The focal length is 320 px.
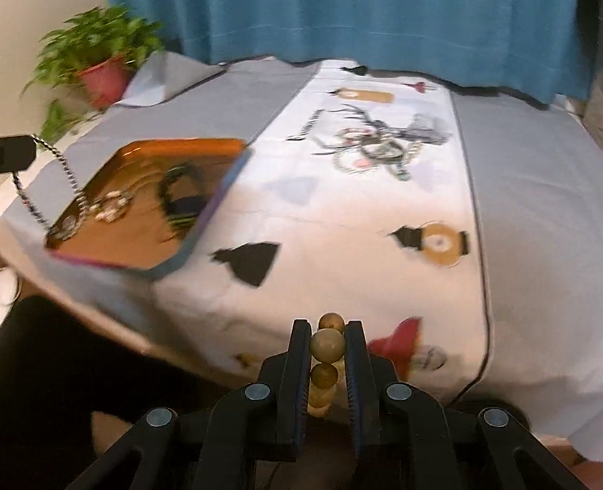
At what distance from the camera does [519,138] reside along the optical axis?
45.0 centimetres

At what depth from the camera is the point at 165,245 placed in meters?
0.336

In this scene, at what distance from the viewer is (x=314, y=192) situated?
0.374m

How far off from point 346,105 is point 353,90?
0.088 metres

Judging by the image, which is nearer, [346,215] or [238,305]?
[238,305]

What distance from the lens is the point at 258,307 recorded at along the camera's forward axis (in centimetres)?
27.5

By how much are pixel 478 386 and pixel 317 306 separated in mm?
160

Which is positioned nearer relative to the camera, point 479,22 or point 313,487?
point 479,22

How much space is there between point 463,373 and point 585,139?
610mm

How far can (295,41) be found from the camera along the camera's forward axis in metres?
0.671

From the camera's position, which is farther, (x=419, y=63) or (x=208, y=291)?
(x=419, y=63)

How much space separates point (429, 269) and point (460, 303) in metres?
0.045

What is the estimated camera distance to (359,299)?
10.58 inches

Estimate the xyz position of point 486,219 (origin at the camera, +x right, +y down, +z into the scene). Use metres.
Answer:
(0.209, -0.029, 0.321)

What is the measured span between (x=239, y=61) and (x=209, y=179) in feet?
1.926

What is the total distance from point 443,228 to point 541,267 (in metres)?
0.118

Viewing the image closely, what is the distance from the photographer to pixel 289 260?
1.002 ft

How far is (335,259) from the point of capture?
0.990ft

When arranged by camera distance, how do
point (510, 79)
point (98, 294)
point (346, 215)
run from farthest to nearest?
point (510, 79) > point (98, 294) > point (346, 215)

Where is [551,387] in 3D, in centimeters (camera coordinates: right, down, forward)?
(22.0, 13.0, 20.1)

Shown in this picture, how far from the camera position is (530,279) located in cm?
25.8

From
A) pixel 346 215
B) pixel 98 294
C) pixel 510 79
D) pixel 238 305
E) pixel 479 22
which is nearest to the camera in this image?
pixel 238 305

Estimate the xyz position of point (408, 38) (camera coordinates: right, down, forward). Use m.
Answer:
(0.225, -0.451, 0.565)
